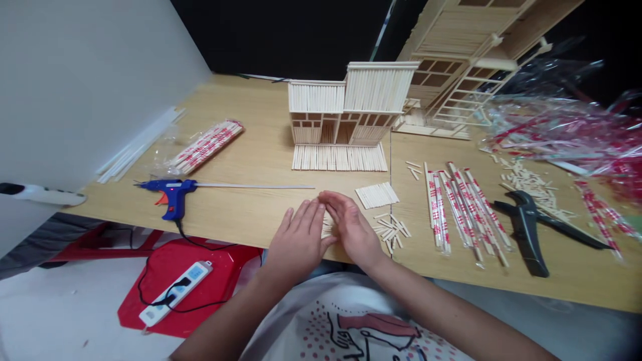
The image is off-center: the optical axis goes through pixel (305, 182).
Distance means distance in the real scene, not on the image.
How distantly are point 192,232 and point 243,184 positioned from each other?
0.146 m

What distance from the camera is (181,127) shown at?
412 millimetres

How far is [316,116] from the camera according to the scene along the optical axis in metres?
0.303

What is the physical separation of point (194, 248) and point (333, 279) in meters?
0.486

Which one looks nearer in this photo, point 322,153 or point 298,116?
point 298,116

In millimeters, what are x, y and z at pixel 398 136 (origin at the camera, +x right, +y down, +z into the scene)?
(237, -157, 406)

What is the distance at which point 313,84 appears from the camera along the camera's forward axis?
27.3 centimetres

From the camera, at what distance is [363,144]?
37.4 cm

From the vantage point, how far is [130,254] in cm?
80.9

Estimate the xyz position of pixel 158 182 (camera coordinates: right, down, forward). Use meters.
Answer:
(-0.298, 0.001, 0.320)

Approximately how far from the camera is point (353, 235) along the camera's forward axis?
20.4 cm

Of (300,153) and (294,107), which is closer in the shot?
(294,107)

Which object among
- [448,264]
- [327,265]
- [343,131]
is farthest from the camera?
[343,131]

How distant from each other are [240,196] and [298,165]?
0.152 m

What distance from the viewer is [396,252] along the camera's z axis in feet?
0.904

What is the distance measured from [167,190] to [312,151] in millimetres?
321

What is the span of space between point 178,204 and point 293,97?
0.340 metres

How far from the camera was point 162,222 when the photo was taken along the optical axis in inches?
11.73

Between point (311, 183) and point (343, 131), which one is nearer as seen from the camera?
point (311, 183)

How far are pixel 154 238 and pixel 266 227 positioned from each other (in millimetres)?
988

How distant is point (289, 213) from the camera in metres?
0.303

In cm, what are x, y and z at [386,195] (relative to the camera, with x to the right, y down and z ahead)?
(16.2, 3.6, 32.3)

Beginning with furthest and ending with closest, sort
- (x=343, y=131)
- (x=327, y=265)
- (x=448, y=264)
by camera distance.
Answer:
(x=343, y=131), (x=327, y=265), (x=448, y=264)
